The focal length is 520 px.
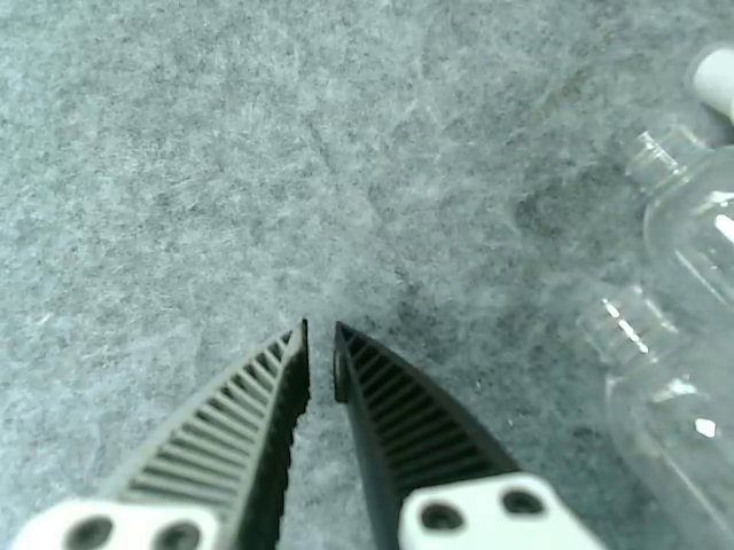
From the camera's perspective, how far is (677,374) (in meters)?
0.14

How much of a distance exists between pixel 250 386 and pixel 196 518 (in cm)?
3.8

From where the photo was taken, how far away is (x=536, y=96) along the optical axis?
16.4cm

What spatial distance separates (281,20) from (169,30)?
3.9cm

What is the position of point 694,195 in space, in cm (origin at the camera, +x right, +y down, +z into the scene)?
(9.6, -2.5, 15.2)

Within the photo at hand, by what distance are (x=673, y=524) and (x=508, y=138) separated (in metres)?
0.12

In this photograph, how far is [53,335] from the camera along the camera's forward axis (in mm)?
165

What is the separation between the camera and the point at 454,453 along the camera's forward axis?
9.0 cm

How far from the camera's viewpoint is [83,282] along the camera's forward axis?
0.17m

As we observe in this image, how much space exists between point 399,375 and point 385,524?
0.04 meters

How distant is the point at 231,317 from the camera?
0.16 m

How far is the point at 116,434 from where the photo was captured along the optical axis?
160mm

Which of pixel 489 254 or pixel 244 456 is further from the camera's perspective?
pixel 489 254

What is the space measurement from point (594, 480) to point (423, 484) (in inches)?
3.43

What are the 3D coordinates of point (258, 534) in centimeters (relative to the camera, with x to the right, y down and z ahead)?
(-1.7, 4.0, 8.2)

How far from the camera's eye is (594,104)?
16.3 cm

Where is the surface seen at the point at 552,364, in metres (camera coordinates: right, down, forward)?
(0.055, 0.025, 0.152)

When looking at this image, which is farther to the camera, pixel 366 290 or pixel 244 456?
pixel 366 290

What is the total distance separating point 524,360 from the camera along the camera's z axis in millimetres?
153

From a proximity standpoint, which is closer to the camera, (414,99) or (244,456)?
(244,456)

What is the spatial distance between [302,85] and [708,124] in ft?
0.42
